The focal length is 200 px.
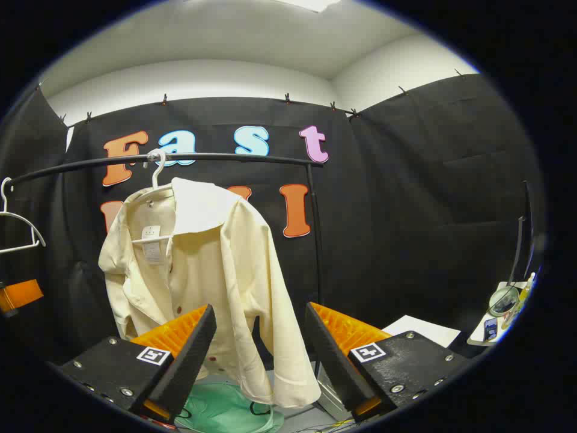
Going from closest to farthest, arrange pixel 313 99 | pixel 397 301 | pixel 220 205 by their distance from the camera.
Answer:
pixel 220 205
pixel 397 301
pixel 313 99

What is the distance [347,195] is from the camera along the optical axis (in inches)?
47.07

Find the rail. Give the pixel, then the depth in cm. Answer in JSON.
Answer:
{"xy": [171, 157], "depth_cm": 31.6}

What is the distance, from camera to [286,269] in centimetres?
101.1

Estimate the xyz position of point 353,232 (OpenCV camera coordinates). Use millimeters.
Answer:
(421, 113, 1190)

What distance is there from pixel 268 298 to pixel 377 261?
3.895ft

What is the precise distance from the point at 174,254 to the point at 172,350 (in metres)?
0.214

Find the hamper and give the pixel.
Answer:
(226, 412)

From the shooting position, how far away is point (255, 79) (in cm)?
113.4

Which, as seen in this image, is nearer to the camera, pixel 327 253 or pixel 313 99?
pixel 327 253

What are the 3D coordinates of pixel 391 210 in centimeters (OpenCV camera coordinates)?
(69.1, -5.0, 115.0)

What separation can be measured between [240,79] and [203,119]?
62.5cm

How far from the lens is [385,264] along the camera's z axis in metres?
1.174

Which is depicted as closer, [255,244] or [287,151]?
[255,244]

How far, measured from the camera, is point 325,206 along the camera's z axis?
111.4cm

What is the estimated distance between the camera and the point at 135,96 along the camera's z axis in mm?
709

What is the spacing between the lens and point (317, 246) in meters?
0.531

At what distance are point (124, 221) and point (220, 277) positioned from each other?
238mm

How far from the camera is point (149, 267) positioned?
0.316m
